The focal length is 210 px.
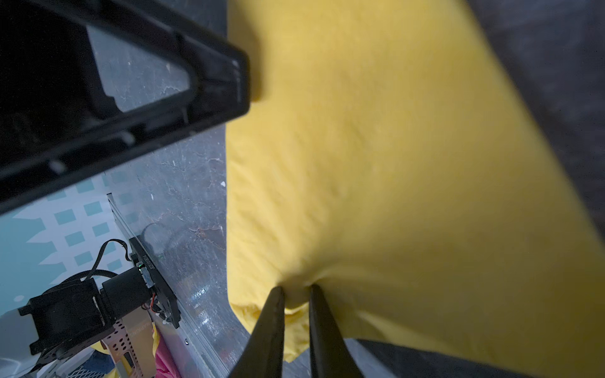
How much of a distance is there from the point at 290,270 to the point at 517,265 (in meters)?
0.07

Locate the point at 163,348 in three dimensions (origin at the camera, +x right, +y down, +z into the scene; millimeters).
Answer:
(-346, 407, 547)

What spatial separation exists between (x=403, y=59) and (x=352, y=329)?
8.6 centimetres

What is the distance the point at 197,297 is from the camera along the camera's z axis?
0.23 m

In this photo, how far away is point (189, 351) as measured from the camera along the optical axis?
1.160ft

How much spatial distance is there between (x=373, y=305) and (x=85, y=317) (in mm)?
396

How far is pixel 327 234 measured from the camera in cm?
7.4

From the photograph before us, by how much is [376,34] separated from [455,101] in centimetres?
2.2

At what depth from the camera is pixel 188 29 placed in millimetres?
48

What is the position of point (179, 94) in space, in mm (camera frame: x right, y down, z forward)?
(-29, -20, 53)

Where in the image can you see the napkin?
(377, 164)

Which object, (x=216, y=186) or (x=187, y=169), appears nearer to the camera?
(x=216, y=186)

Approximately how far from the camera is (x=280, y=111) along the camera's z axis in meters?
0.07

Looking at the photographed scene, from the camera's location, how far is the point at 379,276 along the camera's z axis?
68mm

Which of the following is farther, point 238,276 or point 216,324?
point 216,324

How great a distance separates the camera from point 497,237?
4.8 cm

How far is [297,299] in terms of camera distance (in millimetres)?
91

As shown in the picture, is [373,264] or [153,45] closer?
[153,45]
